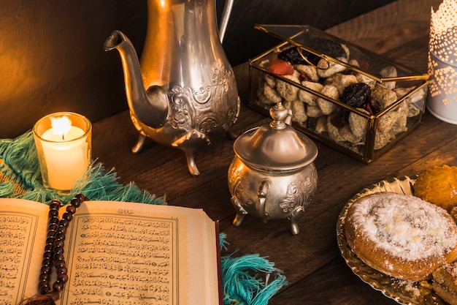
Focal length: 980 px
> Which one's further back, the glass lid of box located at [337, 53] or the glass candle holder? Reply in plain English.
Of the pair the glass lid of box located at [337, 53] and the glass candle holder, the one farther out is the glass lid of box.
> As seen in the photo, which lies farther from the camera: the spot at [361, 241] or the spot at [170, 170]? Reply in plain English.
Of the two, the spot at [361, 241] and the spot at [170, 170], the farther is the spot at [170, 170].
> I'm wondering how far the spot at [361, 241] is from the glass candle holder located at [63, 148]. Reply in plain English.
The glass candle holder located at [63, 148] and the spot at [361, 241] are 27.8 cm apart.
> How far would I have to move to get from the silver sugar bowl located at [273, 171] to the glass lid of box located at [337, 53] in a straight line? Reply in plain English.
The silver sugar bowl located at [273, 171] and the glass lid of box located at [337, 53] are 23.2 cm apart.
> The spot at [193, 246] from the spot at [165, 123], distance? Reply in plain English.
The actual distance between the spot at [193, 246] and the spot at [165, 123] is close to 14.0 cm.
